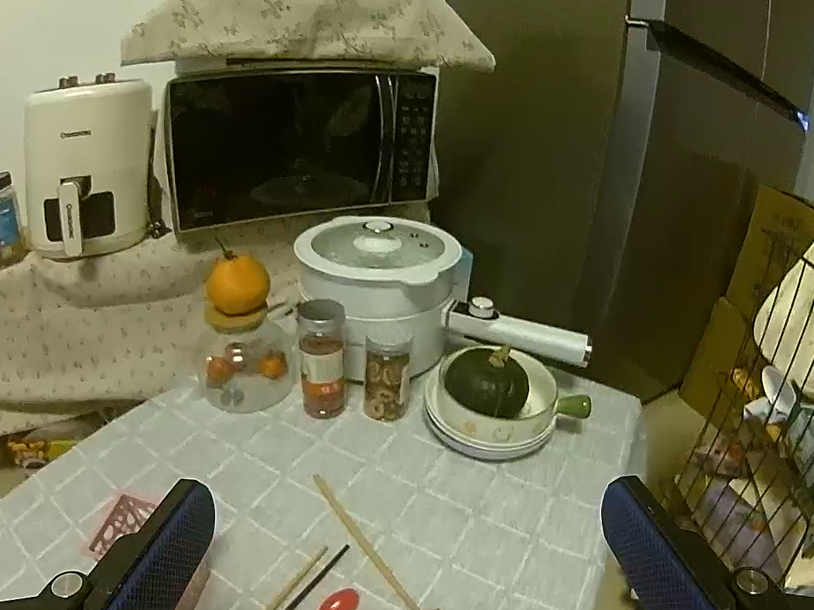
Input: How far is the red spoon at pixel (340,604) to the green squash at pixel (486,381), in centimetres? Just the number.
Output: 29.1
